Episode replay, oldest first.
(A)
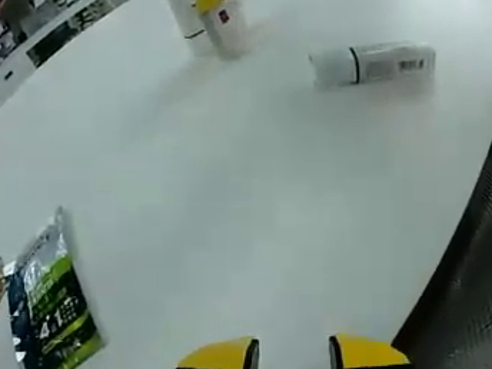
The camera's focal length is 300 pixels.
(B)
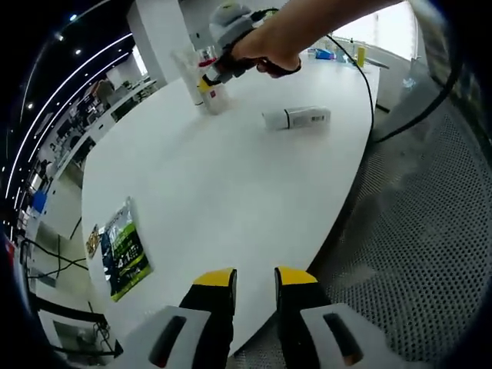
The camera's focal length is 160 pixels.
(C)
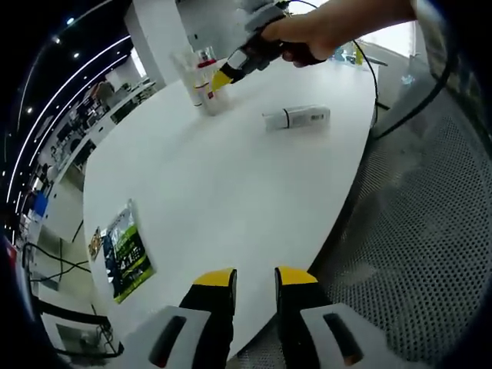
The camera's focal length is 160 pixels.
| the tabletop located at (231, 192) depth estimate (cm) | 21.0 |
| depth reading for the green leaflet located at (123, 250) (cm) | 19.0 |
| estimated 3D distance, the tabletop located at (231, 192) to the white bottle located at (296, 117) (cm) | 16.9 |
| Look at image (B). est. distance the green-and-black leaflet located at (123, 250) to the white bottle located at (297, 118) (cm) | 36.0 |
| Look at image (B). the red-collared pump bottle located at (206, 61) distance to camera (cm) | 25.9 |
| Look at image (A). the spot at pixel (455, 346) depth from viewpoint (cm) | 11.6 |
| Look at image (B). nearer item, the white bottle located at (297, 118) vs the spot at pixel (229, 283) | spot at pixel (229, 283) |
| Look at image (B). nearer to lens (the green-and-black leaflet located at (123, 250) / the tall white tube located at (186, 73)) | green-and-black leaflet |
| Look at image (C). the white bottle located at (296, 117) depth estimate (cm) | 24.7 |
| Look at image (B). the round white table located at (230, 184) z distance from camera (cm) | 21.6 |
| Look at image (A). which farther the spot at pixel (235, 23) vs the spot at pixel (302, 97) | spot at pixel (235, 23) |
